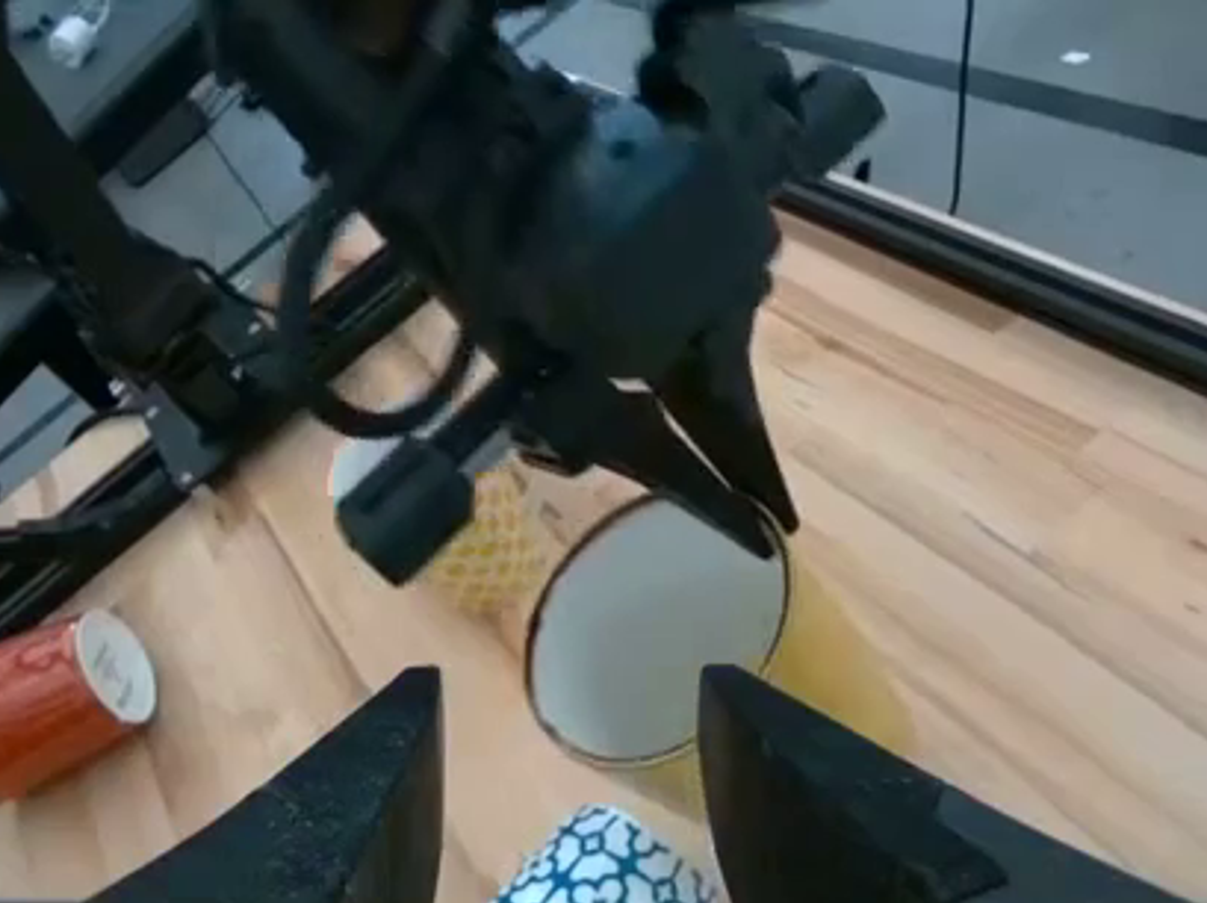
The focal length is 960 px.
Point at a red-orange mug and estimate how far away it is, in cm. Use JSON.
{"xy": [42, 697], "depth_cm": 55.5}
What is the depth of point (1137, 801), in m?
0.347
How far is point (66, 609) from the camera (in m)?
0.708
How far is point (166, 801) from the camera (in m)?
0.554
